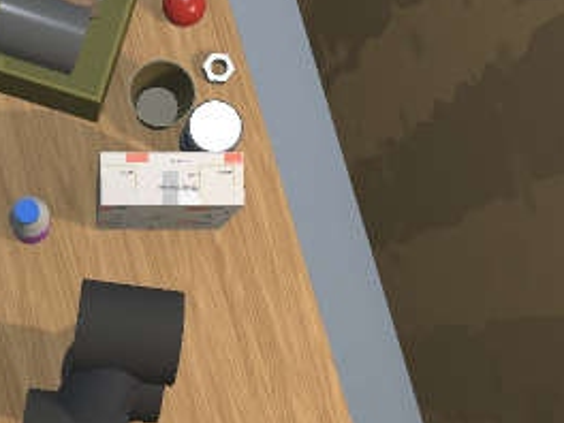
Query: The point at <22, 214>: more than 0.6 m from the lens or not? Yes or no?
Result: yes
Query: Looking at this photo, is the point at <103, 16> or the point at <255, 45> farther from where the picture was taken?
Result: the point at <255, 45>
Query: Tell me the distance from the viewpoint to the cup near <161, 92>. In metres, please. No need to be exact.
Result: about 1.5 m
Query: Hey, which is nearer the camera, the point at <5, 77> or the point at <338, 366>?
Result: the point at <5, 77>
